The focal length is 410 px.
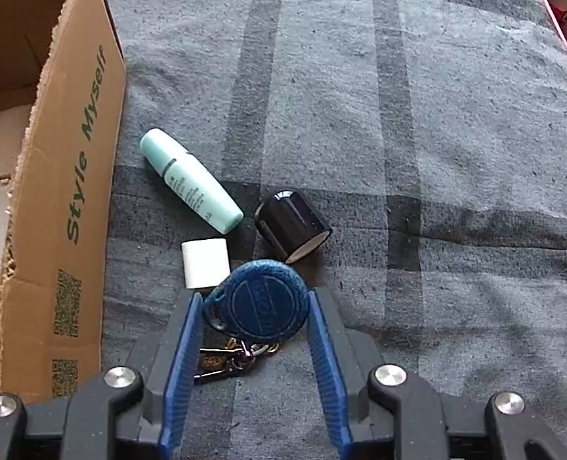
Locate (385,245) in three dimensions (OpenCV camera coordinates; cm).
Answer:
(6.9, 1.1, 26.8)

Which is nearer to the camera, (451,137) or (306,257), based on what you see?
(306,257)

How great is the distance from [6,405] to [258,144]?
9.69 inches

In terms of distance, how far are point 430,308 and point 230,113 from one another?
19.9 cm

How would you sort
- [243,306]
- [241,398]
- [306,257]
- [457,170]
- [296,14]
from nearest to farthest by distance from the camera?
[243,306] → [241,398] → [306,257] → [457,170] → [296,14]

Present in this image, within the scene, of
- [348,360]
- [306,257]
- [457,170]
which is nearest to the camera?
[348,360]

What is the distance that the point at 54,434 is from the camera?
2.48 inches

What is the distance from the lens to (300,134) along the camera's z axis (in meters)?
0.290

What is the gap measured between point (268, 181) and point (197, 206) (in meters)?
0.054

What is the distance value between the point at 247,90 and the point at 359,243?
5.62 inches

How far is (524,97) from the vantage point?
325 millimetres

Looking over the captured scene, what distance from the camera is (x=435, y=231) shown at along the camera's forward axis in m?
0.277

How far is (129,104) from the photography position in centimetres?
28.1

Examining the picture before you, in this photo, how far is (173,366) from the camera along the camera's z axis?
8.4cm

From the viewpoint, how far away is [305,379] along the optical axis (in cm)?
24.0

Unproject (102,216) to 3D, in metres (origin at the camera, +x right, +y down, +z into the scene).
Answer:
(-0.114, -0.007, 0.237)

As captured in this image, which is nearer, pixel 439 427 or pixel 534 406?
pixel 439 427

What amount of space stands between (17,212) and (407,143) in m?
0.267

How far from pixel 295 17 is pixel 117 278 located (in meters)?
0.268

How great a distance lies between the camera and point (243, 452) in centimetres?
21.8

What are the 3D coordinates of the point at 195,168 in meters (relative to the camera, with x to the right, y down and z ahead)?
(-0.056, -0.039, 0.255)

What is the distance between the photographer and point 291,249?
237 millimetres

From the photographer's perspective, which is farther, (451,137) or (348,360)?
(451,137)
